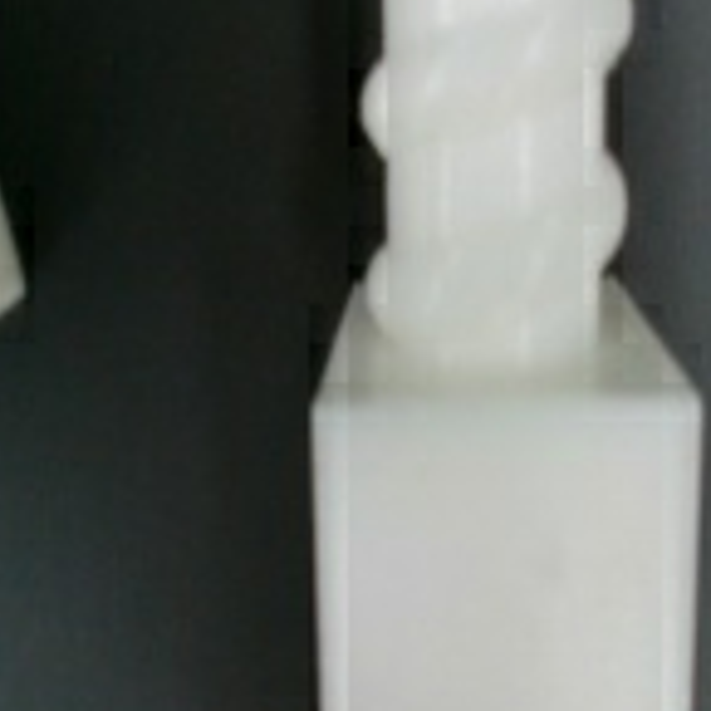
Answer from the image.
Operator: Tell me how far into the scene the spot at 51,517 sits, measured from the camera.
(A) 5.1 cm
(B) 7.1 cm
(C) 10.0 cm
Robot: C
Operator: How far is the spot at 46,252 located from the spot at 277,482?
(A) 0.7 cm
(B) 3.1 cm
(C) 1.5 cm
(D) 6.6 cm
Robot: B
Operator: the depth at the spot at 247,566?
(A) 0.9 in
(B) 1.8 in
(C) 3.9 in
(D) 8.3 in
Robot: C
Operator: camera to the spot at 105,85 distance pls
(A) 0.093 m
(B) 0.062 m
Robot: A
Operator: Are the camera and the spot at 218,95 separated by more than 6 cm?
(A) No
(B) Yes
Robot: B
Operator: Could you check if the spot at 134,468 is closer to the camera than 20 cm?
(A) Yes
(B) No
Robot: A
